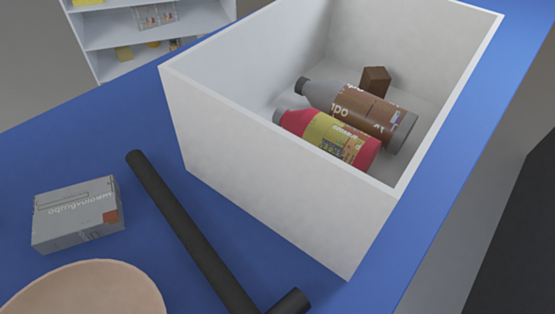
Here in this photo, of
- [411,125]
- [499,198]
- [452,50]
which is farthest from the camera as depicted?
[499,198]

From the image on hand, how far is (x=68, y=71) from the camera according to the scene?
181.9 cm

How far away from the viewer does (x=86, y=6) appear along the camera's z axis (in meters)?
1.11

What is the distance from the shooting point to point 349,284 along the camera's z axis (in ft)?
1.18

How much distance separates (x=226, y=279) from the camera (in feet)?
1.08

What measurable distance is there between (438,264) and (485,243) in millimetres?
236

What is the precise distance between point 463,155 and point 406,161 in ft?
0.33

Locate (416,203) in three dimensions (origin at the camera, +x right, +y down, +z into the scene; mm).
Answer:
(189, 63, 434)

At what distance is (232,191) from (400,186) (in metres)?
0.22

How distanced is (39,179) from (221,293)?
0.997 ft

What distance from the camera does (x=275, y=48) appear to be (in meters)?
0.48

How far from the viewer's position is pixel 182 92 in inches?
12.79

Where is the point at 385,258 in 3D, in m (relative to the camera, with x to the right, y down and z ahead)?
(0.128, 0.121, 0.380)

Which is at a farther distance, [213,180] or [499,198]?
[499,198]

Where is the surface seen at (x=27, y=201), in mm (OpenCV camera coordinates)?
(-320, 57, 407)

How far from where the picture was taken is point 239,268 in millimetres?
364

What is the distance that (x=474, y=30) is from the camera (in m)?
0.47

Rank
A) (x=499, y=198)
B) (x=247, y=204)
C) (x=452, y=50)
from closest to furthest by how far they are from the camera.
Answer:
1. (x=247, y=204)
2. (x=452, y=50)
3. (x=499, y=198)

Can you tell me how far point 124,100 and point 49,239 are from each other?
0.884 feet

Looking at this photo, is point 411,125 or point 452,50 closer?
point 411,125

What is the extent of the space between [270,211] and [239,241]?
2.24 inches

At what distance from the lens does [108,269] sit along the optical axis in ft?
1.07
